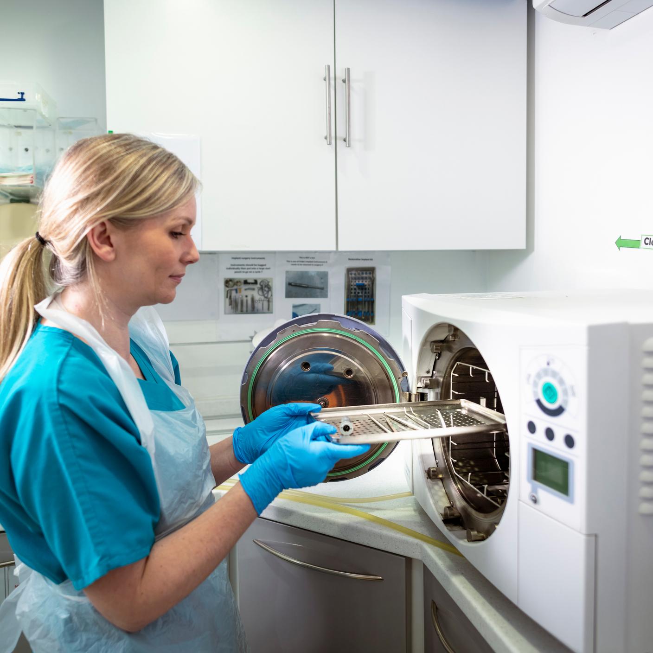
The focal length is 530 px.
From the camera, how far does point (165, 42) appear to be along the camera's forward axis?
4.58 ft

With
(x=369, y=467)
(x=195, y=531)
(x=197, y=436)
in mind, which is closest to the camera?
(x=195, y=531)

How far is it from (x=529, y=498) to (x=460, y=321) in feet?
0.91

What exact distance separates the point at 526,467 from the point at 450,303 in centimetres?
34

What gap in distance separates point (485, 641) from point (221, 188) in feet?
3.96

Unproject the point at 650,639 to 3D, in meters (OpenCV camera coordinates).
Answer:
(0.39, 0.38, 0.64)

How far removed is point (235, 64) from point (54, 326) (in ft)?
3.22

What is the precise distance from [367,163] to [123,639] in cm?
126

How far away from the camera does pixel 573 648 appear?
63 cm

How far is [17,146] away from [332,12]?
97 cm

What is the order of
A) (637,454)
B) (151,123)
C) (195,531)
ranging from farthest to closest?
(151,123)
(195,531)
(637,454)

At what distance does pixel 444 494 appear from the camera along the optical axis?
1024 mm

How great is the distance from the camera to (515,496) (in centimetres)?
73

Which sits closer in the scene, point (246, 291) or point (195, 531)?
point (195, 531)

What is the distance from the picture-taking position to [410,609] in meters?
1.10

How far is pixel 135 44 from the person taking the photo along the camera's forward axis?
54.5 inches

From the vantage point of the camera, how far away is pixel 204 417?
1865 millimetres

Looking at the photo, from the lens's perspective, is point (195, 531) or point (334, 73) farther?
point (334, 73)

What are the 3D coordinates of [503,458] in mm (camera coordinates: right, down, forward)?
(351, 262, 1058)

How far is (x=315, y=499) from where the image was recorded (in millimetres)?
1229

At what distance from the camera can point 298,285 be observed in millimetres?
1876

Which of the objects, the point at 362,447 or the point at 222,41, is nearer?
the point at 362,447

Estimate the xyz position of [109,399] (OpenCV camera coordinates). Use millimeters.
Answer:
(-294, 99, 722)
